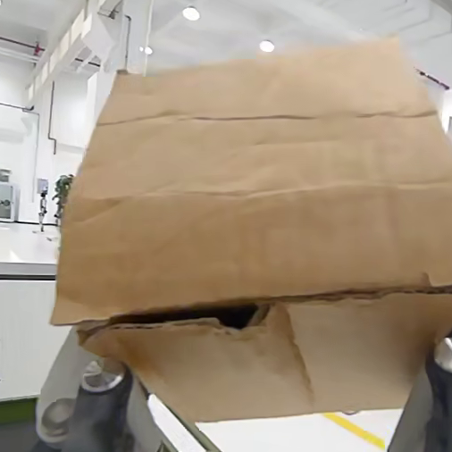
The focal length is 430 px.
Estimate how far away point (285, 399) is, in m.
0.12
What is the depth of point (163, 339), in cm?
8.8
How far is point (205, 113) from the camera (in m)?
0.10
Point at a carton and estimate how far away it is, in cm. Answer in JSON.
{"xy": [270, 184], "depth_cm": 8.7}
